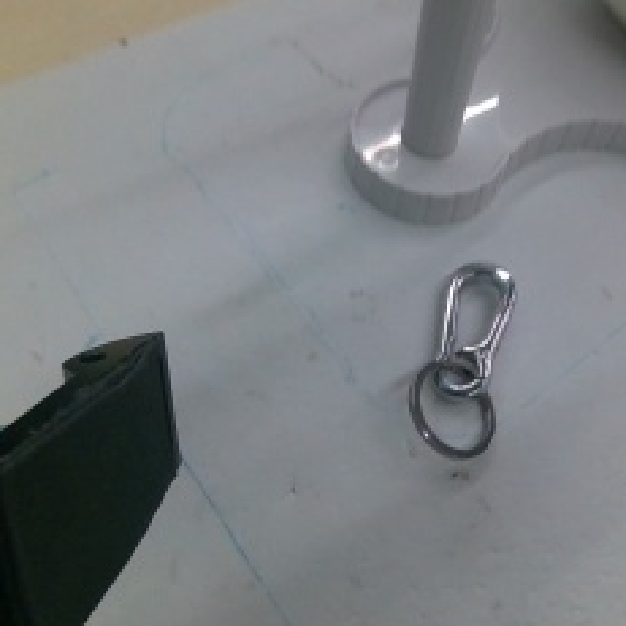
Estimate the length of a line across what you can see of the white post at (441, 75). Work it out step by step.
True span ~ 1.8 cm
Edges: (414, 71), (473, 80)
Span in pixels = sqrt((473 - 414)**2 + (80 - 71)**2) = 60 px
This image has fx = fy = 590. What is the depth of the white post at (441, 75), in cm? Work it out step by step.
Depth = focal length * true span / span in pixels = 590 * 1.8 / 60 = 17.7 cm
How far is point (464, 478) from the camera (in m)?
0.171
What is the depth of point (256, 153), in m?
0.214
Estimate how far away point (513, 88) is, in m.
0.227
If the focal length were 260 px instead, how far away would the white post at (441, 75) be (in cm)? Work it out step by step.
Depth = focal length * true span / span in pixels = 260 * 1.8 / 60 = 7.8 cm
